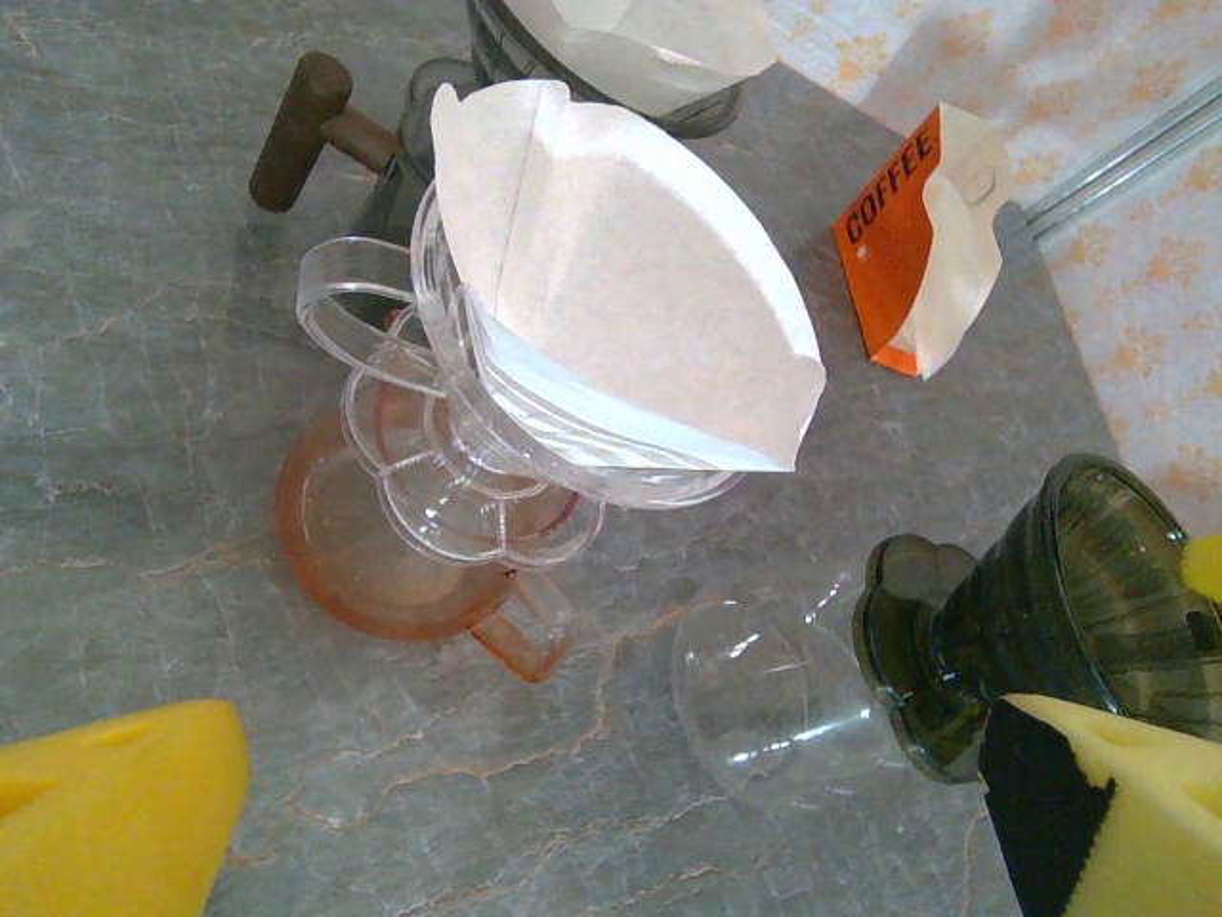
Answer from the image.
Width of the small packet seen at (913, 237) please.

I'd put it at 11.9 centimeters.

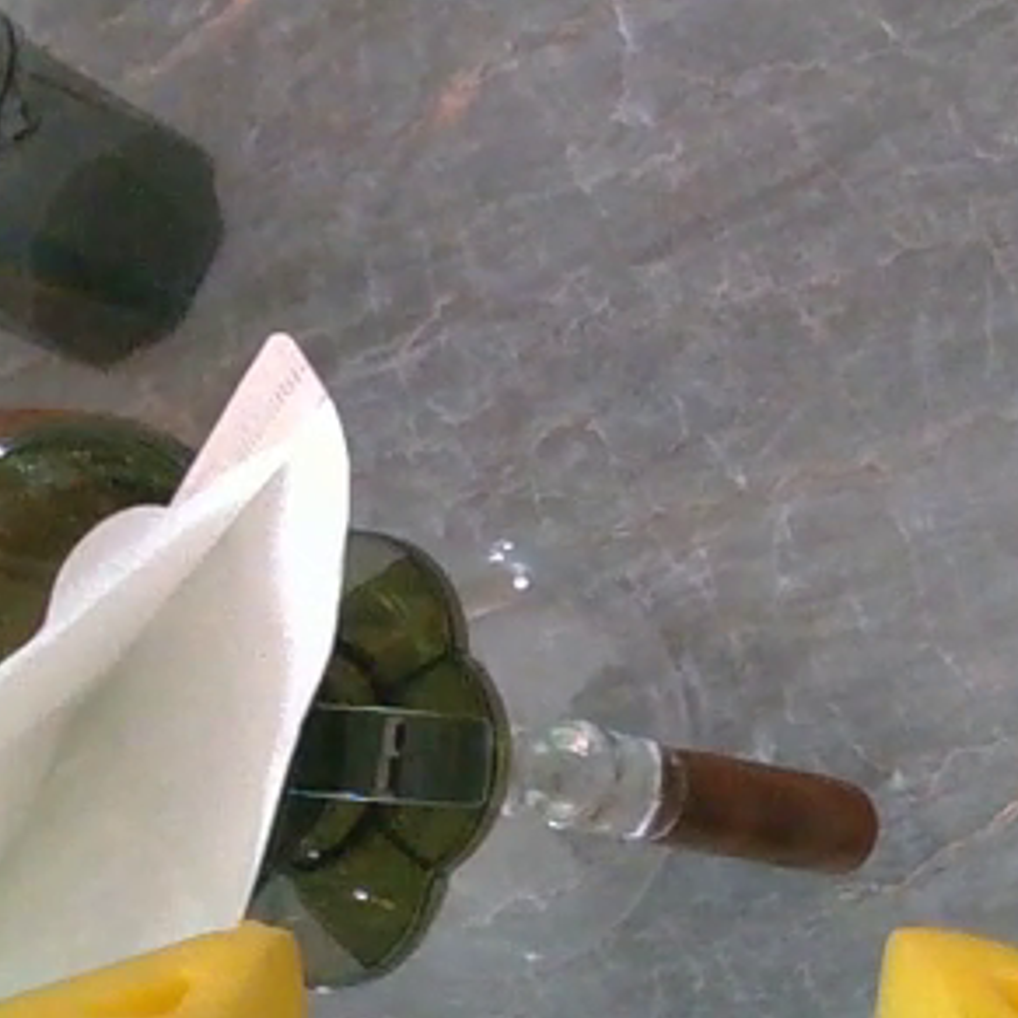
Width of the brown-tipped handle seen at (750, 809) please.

I'd put it at 2.1 centimeters.

